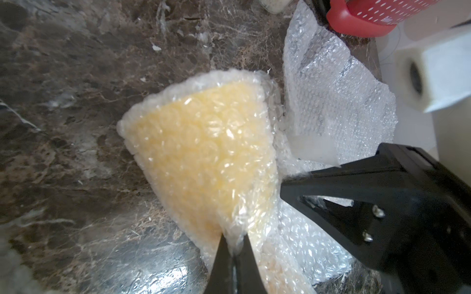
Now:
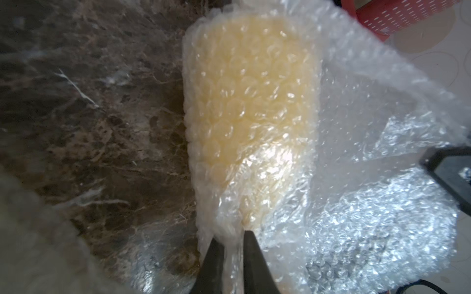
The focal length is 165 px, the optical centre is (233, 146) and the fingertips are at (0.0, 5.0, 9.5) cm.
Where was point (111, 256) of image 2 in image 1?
[54, 274]
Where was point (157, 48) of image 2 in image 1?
[106, 67]
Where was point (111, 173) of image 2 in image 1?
[55, 194]
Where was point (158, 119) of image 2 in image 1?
[106, 137]
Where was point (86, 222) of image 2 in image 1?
[27, 242]
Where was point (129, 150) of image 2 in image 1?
[74, 169]
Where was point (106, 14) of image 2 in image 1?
[49, 40]
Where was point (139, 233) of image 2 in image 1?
[86, 251]
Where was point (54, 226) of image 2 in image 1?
out of view
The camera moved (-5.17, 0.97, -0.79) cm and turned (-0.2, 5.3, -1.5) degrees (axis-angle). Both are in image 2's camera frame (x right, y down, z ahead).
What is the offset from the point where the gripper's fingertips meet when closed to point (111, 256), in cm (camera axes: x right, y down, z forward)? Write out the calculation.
Match in image 1: (54, 274)
Lens distortion: small
Corrected for the turn = (54, 274) rotated by (0.2, -5.3, 1.5) degrees = (14, 283)
Parallax in x = 14 - 111 = -97 px
Pixels from centre = 14 - 233 = -219 px
Depth = (focal length * move right - pixels from centre * move ahead) / parallax = (165 * (-5.17) - (-219) * (-0.79)) / (-97) = (-853.05 - 173.01) / (-97) = -1026.06 / (-97) = 10.6 cm
Right of the camera ~ -7.9 cm
Down from the camera ~ 6.6 cm
From the fingertips = (right, down, depth) - fingertips = (-7.9, 6.6, 10.6) - (0.0, 5.0, 9.5) = (-7.9, 1.6, 1.1) cm
Between the fingers? no
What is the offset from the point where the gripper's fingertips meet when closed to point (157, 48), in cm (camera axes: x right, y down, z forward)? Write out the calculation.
Match in image 1: (106, 67)
Lens distortion: small
Corrected for the turn = (106, 67) rotated by (0.2, -5.3, 1.5) degrees = (82, 56)
Parallax in x = 82 - 157 = -75 px
Pixels from centre = 82 - 233 = -151 px
Depth = (focal length * move right - pixels from centre * move ahead) / parallax = (165 * (-5.17) - (-151) * (-0.79)) / (-75) = (-853.05 - 119.29) / (-75) = -972.34 / (-75) = 13.0 cm
Right of the camera ~ -5.9 cm
Down from the camera ~ -7.3 cm
From the fingertips = (right, down, depth) - fingertips = (-5.9, -7.3, 13.0) - (0.0, 5.0, 9.5) = (-5.9, -12.3, 3.5) cm
Between the fingers? no
